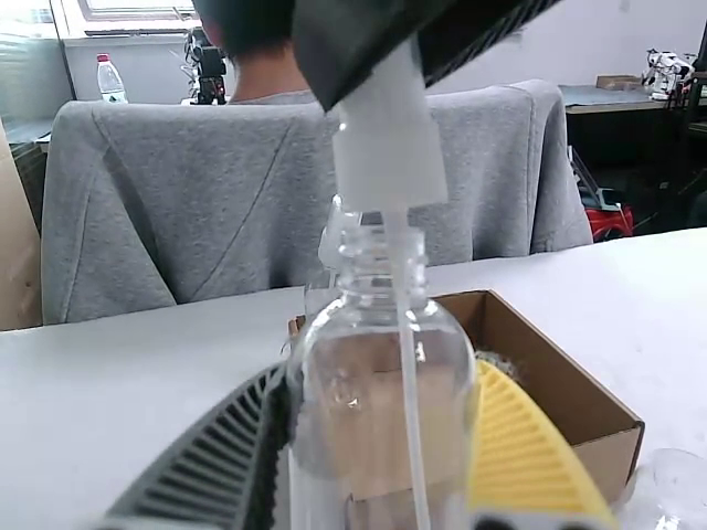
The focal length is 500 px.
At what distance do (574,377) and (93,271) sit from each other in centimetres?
44.0

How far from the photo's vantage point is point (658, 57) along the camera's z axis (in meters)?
1.897

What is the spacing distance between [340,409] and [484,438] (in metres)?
0.030

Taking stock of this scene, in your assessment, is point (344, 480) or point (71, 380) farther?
point (71, 380)

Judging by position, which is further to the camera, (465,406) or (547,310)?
(547,310)

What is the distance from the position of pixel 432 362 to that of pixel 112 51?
2.666m

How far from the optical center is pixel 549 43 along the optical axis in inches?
97.71

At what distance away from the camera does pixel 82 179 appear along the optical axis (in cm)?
46.1

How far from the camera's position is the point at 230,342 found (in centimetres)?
43.5

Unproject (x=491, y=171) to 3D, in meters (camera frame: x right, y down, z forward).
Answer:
(0.151, -0.105, 0.555)

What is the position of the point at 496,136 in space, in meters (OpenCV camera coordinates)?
(0.150, -0.139, 0.532)

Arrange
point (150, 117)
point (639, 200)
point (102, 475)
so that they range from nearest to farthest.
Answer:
point (102, 475)
point (150, 117)
point (639, 200)

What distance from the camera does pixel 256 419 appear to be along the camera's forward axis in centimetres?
9.9

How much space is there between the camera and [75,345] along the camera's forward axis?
444mm

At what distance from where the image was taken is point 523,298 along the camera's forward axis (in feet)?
1.658

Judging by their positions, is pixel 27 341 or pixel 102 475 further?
pixel 27 341

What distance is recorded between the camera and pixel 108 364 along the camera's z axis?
412mm

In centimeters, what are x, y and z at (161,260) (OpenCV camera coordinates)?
(-20.5, -0.7, 52.8)

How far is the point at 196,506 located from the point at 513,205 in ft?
1.820

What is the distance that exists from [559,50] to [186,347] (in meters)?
2.638

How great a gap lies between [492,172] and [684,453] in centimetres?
33.3

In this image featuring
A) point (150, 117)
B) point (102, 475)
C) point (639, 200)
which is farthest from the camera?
point (639, 200)

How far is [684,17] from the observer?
2480 mm
